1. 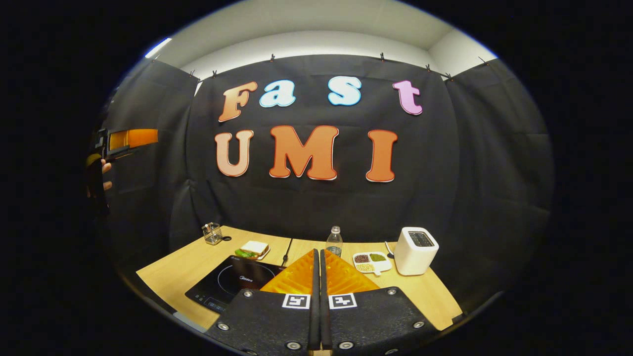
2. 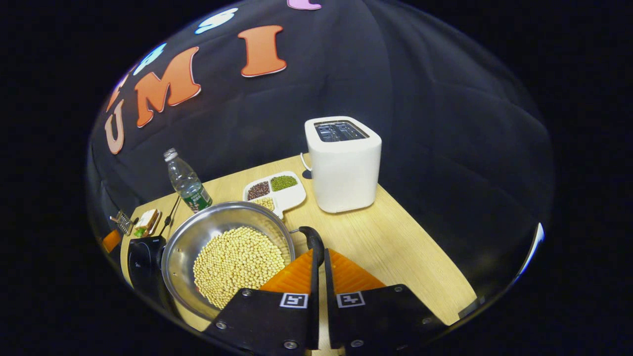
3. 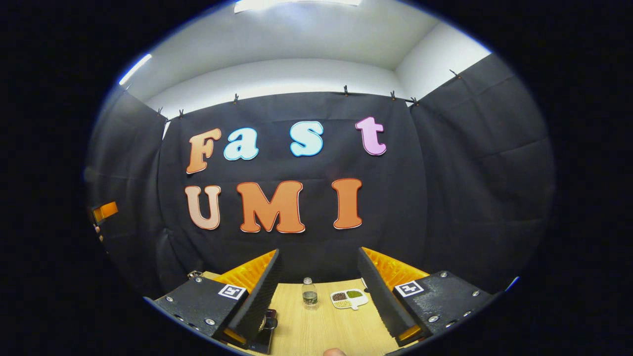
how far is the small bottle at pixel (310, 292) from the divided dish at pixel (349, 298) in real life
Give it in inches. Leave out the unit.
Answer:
9
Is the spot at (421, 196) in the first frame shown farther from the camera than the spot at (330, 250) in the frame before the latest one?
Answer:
yes
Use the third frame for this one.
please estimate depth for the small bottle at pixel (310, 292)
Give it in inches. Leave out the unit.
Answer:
17
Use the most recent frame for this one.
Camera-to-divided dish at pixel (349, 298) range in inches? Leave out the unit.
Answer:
20
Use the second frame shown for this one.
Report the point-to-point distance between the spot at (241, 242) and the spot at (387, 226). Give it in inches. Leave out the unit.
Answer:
11
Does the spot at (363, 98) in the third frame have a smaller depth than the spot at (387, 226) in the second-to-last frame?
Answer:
no
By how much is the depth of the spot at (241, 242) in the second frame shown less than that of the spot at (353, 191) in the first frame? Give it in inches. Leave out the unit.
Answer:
22
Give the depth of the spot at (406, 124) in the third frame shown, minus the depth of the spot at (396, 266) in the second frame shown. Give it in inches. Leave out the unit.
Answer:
31
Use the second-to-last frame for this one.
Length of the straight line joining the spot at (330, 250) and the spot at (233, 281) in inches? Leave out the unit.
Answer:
8
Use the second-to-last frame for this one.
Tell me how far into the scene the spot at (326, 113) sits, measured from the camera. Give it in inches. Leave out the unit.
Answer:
23
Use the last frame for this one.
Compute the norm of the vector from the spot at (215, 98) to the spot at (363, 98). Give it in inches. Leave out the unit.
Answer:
51
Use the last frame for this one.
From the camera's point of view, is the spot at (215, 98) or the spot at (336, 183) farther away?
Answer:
spot at (215, 98)
